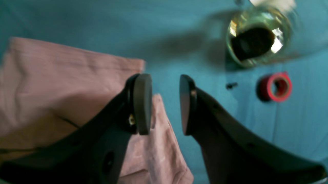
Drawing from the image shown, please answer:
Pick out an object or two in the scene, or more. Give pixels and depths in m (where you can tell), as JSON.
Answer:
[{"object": "glass jar", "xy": [257, 42]}, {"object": "red tape roll", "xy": [275, 87], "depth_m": 0.246}, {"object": "shirt", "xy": [63, 84], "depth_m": 0.173}]

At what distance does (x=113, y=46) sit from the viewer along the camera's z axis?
182 millimetres

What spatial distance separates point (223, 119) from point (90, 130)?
0.062 meters

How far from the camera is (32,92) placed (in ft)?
0.542

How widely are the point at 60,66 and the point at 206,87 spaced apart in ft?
0.656

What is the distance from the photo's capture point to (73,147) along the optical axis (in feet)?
0.172

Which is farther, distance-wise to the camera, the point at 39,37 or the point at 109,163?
the point at 39,37

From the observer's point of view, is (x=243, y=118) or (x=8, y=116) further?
(x=243, y=118)

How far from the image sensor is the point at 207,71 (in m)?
0.216

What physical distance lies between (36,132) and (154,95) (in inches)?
5.90

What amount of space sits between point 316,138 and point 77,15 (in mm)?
472

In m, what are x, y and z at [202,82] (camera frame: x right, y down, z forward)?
(0.058, -0.015, 0.214)

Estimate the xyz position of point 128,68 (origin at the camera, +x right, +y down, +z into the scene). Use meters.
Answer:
(-0.049, -0.031, 0.188)

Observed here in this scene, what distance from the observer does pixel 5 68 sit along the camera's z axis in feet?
0.516

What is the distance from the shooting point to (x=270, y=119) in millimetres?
249

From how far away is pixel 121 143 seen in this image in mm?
81

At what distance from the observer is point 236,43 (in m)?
0.208

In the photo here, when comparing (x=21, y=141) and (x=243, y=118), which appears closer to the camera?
(x=21, y=141)
